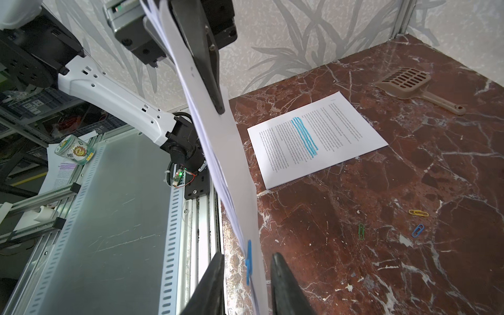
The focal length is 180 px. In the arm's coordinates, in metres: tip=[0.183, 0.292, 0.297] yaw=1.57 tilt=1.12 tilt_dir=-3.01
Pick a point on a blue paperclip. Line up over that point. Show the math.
Blue paperclip: at (419, 229)
Going straight down, the gripper lands at: (250, 262)
Offset right in the image ≈ 0.236 m
Offset up in the image ≈ 0.081 m
Image right, in the arm's axes = (cos(yaw), sin(yaw)) = (cos(1.57), sin(1.57)) = (0.001, 1.000)
Image up, in the arm's axes = (-sin(yaw), cos(yaw)) = (-1.000, 0.001)
Move = offset right * image right + offset up * image up = 0.236 * (0.001, 1.000) + 0.081 * (-1.000, 0.001) = (-0.081, 0.236) m
New position = tip + move = (0.183, 0.292) + (-0.081, 0.236) = (0.102, 0.528) m
Length of the move = sqrt((-0.081)^2 + 0.236^2) = 0.250 m
Lined up already (within 0.02 m)? 0.250 >= 0.02, so no
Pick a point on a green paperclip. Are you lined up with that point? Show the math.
Green paperclip: at (361, 225)
Going straight down, the gripper lands at: (250, 262)
Offset right in the image ≈ 0.147 m
Offset up in the image ≈ 0.093 m
Image right, in the arm's axes = (cos(yaw), sin(yaw)) = (cos(1.57), sin(1.57)) = (0.001, 1.000)
Image up, in the arm's axes = (-sin(yaw), cos(yaw)) = (-1.000, 0.001)
Move = offset right * image right + offset up * image up = 0.147 * (0.001, 1.000) + 0.093 * (-1.000, 0.001) = (-0.093, 0.147) m
New position = tip + move = (0.183, 0.292) + (-0.093, 0.147) = (0.090, 0.439) m
Length of the move = sqrt((-0.093)^2 + 0.147^2) = 0.174 m
Lined up (within 0.02 m)? 0.174 >= 0.02, so no
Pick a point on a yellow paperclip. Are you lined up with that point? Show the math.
Yellow paperclip: at (417, 212)
Going straight down, the gripper lands at: (250, 262)
Offset right in the image ≈ 0.246 m
Offset up in the image ≈ 0.107 m
Image right, in the arm's axes = (cos(yaw), sin(yaw)) = (cos(1.57), sin(1.57)) = (0.001, 1.000)
Image up, in the arm's axes = (-sin(yaw), cos(yaw)) = (-1.000, 0.001)
Move = offset right * image right + offset up * image up = 0.246 * (0.001, 1.000) + 0.107 * (-1.000, 0.001) = (-0.107, 0.246) m
New position = tip + move = (0.183, 0.292) + (-0.107, 0.246) = (0.076, 0.538) m
Length of the move = sqrt((-0.107)^2 + 0.246^2) = 0.268 m
Lined up (within 0.02 m)? 0.268 >= 0.02, so no
